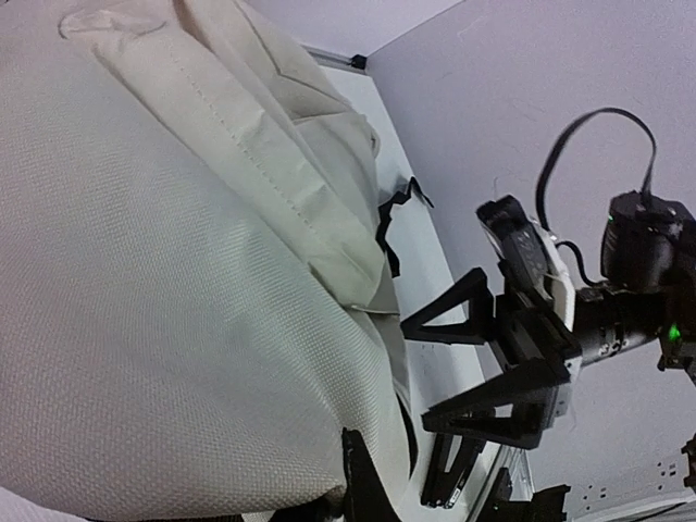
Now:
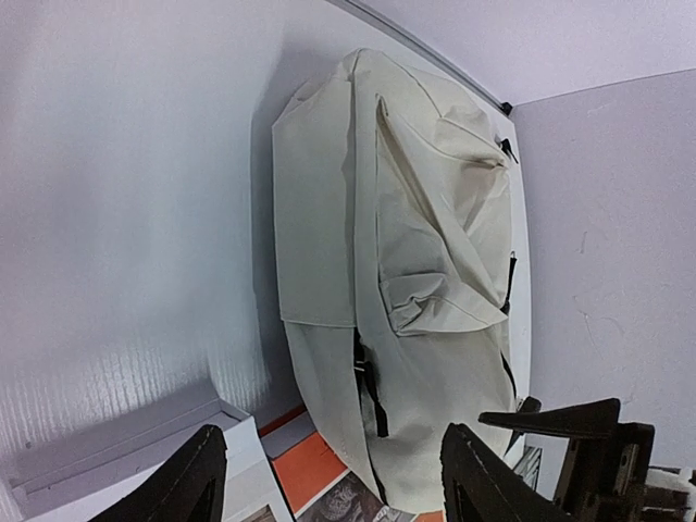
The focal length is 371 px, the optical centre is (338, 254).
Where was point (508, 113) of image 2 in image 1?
[363, 67]
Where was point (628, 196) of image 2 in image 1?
[536, 120]
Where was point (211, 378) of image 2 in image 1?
out of view
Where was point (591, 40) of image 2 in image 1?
out of view
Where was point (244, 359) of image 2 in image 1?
out of view
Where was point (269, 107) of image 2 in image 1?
out of view
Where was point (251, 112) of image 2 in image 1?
out of view
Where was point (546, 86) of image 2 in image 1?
[396, 18]
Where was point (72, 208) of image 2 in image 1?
out of view
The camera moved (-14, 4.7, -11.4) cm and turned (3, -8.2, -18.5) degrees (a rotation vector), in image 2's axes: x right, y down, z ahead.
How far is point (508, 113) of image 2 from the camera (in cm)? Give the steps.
Match in image 1: (363, 67)
Lens distortion: too large to triangulate
Depth by eye ~ 70.1 cm
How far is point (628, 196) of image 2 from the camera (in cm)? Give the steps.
Match in image 1: (536, 120)
Lens distortion: too large to triangulate
Depth by eye ~ 53.8 cm
